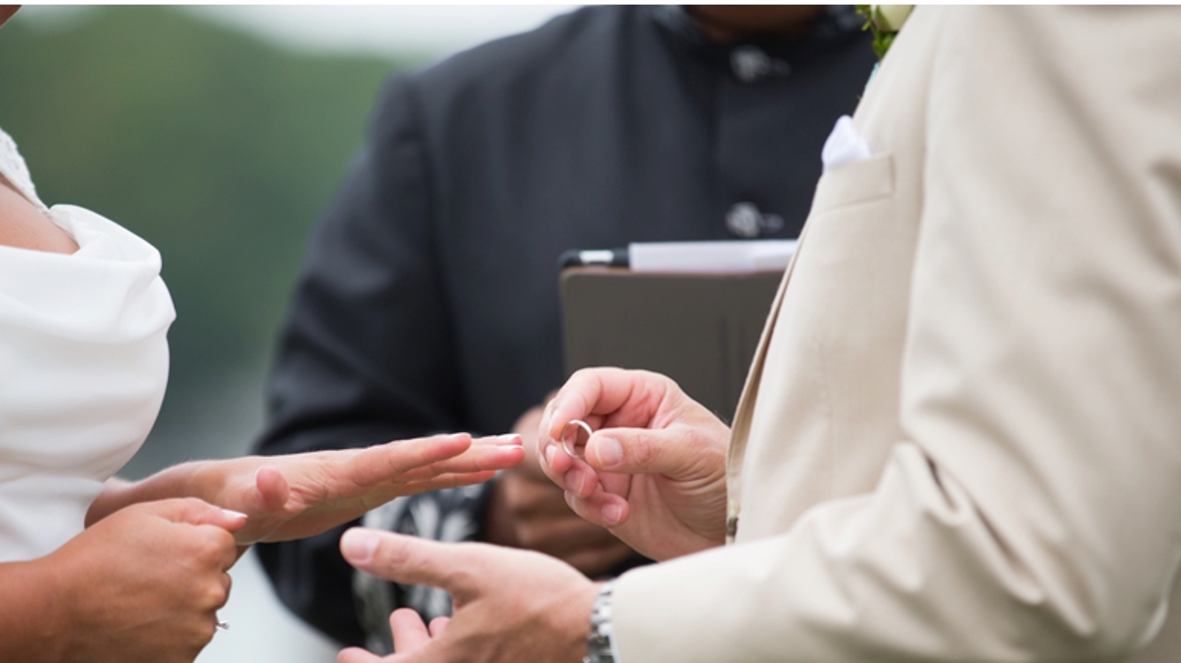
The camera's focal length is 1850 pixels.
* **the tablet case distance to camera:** 45.4 inches
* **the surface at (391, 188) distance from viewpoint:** 61.0 inches
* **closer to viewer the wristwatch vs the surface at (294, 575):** The wristwatch
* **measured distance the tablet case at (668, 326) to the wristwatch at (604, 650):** 12.3 inches
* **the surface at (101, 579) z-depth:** 35.5 inches
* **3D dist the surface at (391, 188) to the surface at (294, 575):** 13.1 inches
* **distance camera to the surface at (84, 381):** 37.5 inches
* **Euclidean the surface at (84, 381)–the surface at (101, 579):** 4.5 inches
